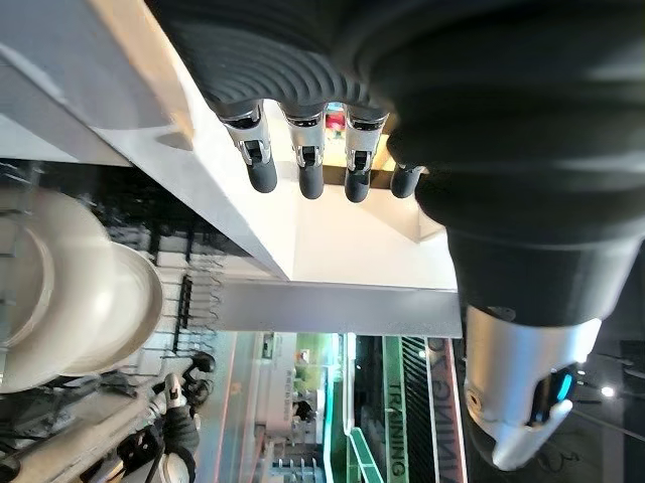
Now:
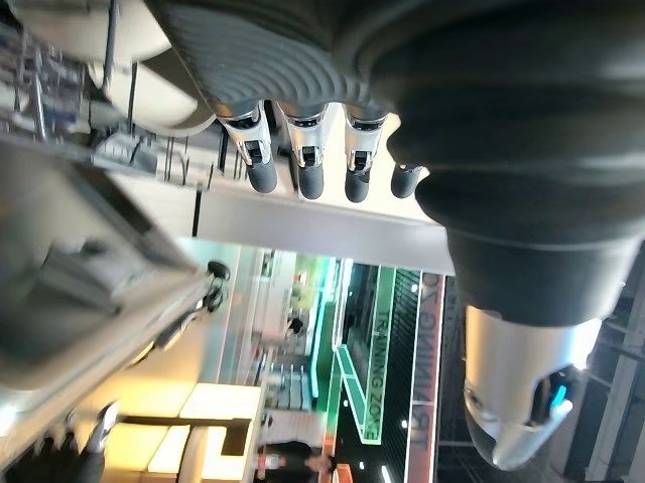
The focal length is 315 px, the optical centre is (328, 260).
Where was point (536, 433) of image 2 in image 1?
on the gripper
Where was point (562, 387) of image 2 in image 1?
on the gripper
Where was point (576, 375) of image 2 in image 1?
on the gripper
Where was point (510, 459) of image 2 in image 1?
on the gripper
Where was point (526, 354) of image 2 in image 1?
on the gripper
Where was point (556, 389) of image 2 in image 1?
on the gripper
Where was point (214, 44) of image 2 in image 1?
on the gripper
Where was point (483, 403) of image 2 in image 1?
on the gripper
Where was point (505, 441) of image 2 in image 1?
on the gripper
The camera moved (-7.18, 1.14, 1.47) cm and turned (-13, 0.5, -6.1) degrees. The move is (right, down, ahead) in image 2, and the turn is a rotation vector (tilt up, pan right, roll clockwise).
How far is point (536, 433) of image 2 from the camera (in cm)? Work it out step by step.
In image 1: it moves with the camera, so can't triangulate
Depth ≈ 8.2 cm
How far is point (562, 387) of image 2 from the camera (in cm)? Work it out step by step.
In image 1: it moves with the camera, so can't triangulate
Depth ≈ 7.3 cm
